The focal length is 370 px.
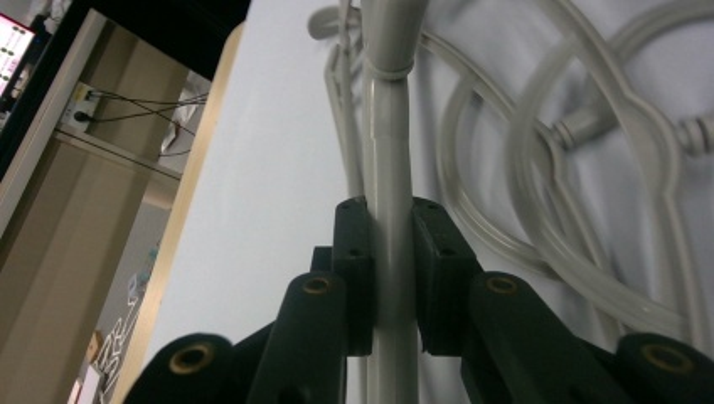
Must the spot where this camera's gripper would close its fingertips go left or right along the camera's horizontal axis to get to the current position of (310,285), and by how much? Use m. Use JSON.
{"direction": "left", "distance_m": 0.020}

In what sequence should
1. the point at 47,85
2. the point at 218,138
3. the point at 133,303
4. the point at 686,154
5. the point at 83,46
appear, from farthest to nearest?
the point at 133,303
the point at 83,46
the point at 47,85
the point at 218,138
the point at 686,154

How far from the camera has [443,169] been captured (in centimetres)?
19.0

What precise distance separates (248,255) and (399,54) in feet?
0.722

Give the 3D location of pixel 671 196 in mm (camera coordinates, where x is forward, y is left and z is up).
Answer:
(129, -112, 2)

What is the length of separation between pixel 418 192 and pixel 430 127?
0.133ft

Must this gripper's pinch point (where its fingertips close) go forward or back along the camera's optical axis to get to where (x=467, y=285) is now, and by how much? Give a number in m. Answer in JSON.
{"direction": "back", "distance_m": 0.035}

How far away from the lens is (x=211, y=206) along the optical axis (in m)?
0.348

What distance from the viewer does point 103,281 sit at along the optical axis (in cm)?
126.1

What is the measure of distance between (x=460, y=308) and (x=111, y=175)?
4.931 feet

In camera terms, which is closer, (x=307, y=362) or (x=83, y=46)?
(x=307, y=362)

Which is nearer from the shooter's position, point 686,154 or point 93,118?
point 686,154

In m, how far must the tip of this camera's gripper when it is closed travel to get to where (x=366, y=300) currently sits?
0.037

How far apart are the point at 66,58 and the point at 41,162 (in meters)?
0.338

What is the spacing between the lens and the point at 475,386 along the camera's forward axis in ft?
0.228

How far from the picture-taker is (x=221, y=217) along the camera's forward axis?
32.9cm

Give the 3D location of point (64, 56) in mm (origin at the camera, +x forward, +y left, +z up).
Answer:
(1112, 894, 445)

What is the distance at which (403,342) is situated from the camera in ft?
0.281

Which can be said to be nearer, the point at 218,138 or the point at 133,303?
the point at 218,138

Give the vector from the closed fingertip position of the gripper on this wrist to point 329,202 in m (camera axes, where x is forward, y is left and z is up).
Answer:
(0.132, 0.028, 0.005)

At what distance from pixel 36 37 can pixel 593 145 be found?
205.6 cm

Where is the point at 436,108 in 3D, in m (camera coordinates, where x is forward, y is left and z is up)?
(0.212, -0.047, 0.054)

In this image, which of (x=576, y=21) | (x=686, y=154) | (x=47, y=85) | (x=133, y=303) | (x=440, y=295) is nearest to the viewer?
(x=440, y=295)

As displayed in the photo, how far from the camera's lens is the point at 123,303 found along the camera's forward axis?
6.000 ft

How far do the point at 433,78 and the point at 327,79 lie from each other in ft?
0.321

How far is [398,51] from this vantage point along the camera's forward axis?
0.103 m

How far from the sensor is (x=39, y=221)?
112.9 centimetres
